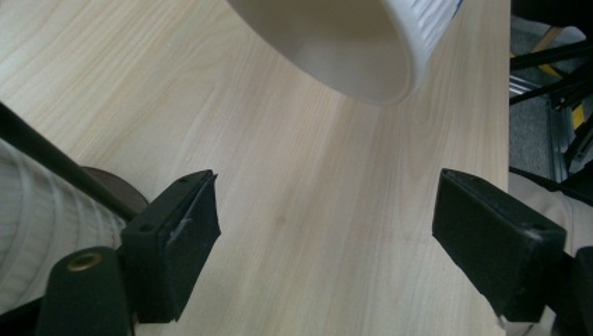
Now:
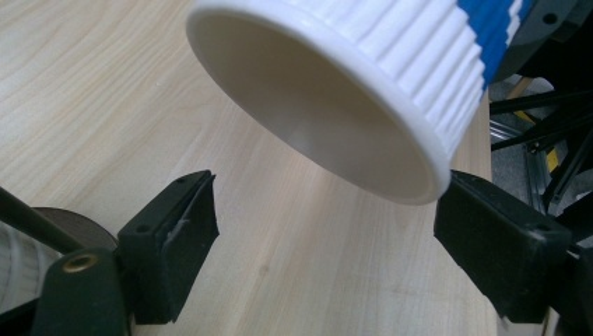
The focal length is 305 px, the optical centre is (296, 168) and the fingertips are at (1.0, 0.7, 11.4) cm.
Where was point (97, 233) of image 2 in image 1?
[123, 188]
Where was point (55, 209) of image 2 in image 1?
[84, 167]
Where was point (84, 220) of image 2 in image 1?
[111, 177]
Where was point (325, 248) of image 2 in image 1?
[339, 200]
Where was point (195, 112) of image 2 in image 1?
[207, 72]
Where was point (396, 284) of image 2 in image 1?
[408, 233]
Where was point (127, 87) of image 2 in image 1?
[139, 49]
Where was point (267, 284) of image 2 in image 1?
[284, 234]
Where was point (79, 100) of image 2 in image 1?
[94, 63]
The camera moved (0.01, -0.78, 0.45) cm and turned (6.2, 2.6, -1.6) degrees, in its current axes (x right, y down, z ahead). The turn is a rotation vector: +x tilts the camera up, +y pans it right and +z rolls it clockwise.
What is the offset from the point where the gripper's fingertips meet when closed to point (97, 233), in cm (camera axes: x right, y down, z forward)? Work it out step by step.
In image 1: (123, 188)
Lens distortion: small
With the camera's turn undone = (123, 188) rotated by (-6.2, -2.6, 1.6) degrees = (101, 217)
Shift in y = 217 - 233 = -16 px
Pixels from centre = 217 - 168 = 49 px
Depth = (focal length * move down - pixels from centre * move ahead) / shift = (305 * (-0.78) - 49 * 0.45) / (-16) = (-237.9 - 22.05) / (-16) = -259.95 / (-16) = 16.2 cm
Right of the camera = (x - centre x) * depth / focal length = (97 - 296) * 16.2 / 305 = -10.6 cm
Down from the camera = (y - centre y) * depth / focal length = (233 - 168) * 16.2 / 305 = 3.5 cm
Offset = (right, down, depth) - fingertips = (-10.6, 3.5, 16.2) - (1.0, 0.7, 11.4) = (-11.6, 2.8, 4.8) cm
Is that point where the fingertips would close? no
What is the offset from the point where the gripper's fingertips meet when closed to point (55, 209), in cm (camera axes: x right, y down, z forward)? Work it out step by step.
In image 1: (84, 167)
Lens distortion: small
With the camera's turn undone = (84, 167) rotated by (-6.2, -2.6, 1.6) degrees = (61, 194)
Shift in y = 194 - 209 = -15 px
Pixels from centre = 194 - 168 = 26 px
Depth = (focal length * move down - pixels from centre * move ahead) / shift = (305 * (-0.78) - 26 * 0.45) / (-15) = (-237.9 - 11.7) / (-15) = -249.6 / (-15) = 16.6 cm
Right of the camera: about -13.3 cm
Down from the camera: about 2.3 cm
Offset = (right, down, depth) - fingertips = (-13.3, 2.3, 16.6) - (1.0, 0.7, 11.4) = (-14.3, 1.6, 5.2) cm
Is that point where the fingertips would close? no
